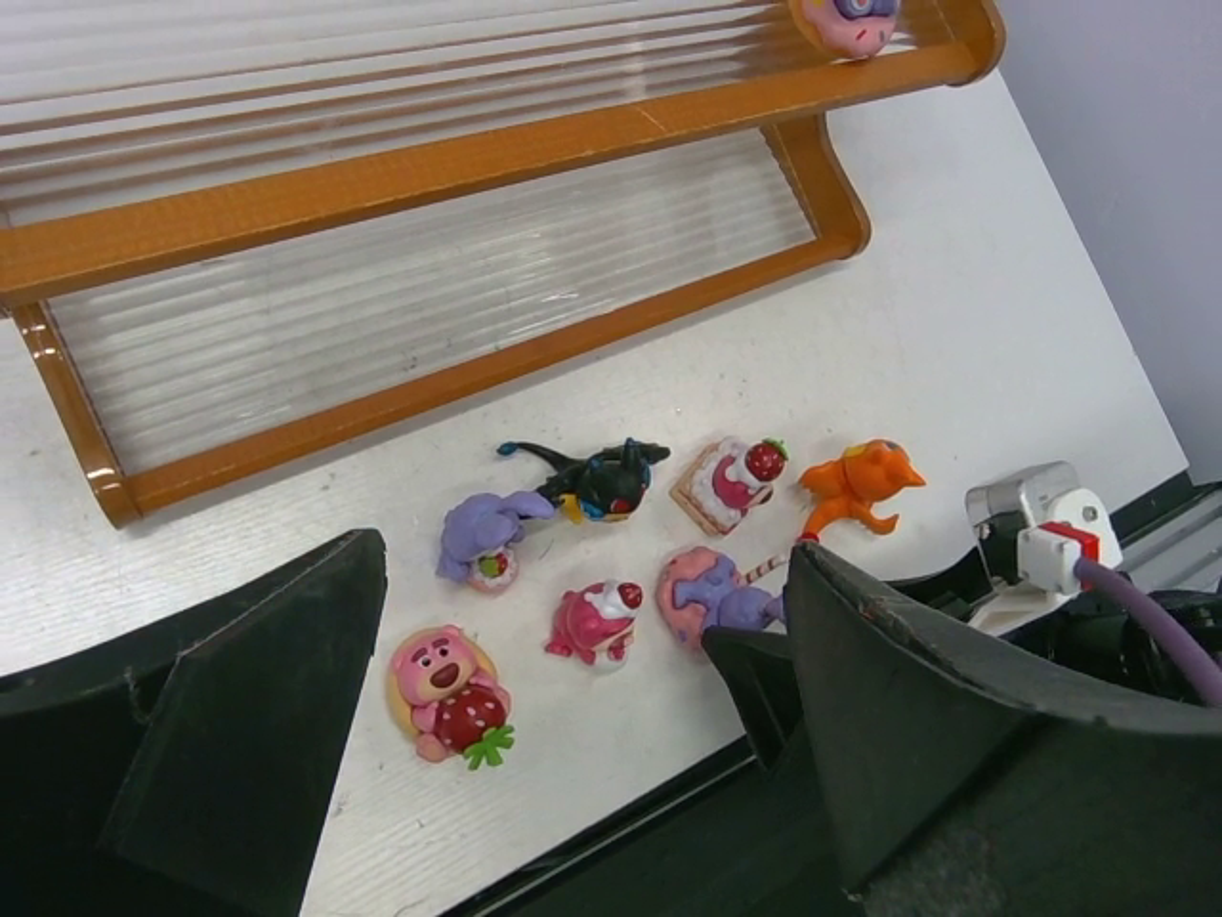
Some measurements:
### In the photo, compared with the pink toy near (447, 698), is the purple toy near (482, 533) down or up?
up

### is the pink toy near (447, 698) more than 31 mm across
Yes or no?
yes

